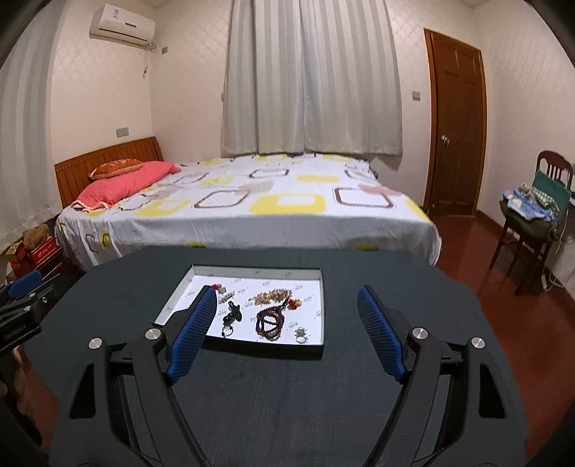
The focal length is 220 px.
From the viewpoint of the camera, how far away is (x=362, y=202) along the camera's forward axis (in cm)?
75.5

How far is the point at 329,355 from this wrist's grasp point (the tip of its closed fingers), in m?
0.27

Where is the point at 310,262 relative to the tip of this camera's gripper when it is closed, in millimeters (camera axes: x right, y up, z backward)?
(61, -47, -469)

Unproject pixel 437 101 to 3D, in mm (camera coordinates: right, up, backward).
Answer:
(1442, 1244, -1481)

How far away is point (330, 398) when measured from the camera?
252 millimetres

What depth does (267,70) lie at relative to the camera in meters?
1.55

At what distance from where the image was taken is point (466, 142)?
1593mm

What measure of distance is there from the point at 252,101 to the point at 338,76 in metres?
0.79

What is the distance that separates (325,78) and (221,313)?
1.90 m

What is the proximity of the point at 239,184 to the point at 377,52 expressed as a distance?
172.1cm

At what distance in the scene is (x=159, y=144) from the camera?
79.59 inches

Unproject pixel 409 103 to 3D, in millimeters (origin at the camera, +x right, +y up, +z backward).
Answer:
(1132, 1191, -1572)

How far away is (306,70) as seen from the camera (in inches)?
60.66

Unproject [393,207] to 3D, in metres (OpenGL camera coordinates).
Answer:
(0.369, 0.083, -0.708)

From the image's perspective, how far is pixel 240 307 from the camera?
0.43 meters

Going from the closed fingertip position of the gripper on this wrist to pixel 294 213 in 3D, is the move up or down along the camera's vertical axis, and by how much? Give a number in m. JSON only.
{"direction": "up", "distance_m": 0.090}

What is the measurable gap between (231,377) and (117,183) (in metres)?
1.43

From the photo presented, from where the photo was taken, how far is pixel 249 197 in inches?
34.33

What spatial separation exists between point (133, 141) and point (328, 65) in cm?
194.6

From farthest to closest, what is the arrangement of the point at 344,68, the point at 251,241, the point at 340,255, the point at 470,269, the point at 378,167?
the point at 378,167 > the point at 344,68 > the point at 470,269 > the point at 251,241 > the point at 340,255

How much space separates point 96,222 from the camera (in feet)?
2.65

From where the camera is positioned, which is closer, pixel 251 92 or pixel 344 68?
pixel 344 68

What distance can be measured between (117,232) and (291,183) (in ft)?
2.83

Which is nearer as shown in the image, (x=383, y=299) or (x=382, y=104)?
(x=383, y=299)

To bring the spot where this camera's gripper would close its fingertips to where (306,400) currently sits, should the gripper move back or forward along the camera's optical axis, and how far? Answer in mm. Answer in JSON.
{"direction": "forward", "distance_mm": 123}

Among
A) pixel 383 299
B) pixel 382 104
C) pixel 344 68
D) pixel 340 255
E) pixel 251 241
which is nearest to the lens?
pixel 383 299

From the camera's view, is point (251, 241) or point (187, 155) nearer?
point (251, 241)
